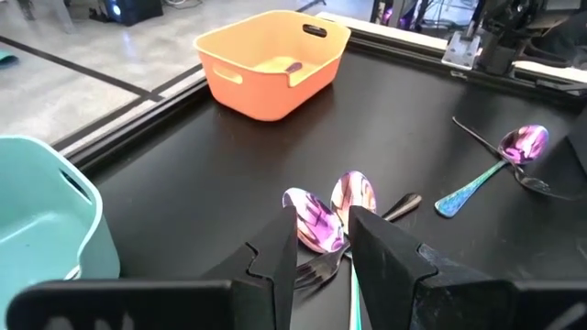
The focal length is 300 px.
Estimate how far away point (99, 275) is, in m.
0.195
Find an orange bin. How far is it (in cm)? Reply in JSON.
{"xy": [270, 56], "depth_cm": 50.5}
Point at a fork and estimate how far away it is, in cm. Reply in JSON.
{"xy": [530, 182], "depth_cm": 33.1}
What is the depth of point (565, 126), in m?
0.417
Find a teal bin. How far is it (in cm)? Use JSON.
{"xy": [56, 237], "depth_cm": 24.9}
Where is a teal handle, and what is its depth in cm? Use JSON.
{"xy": [451, 203], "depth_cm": 30.2}
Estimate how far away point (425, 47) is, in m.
0.566
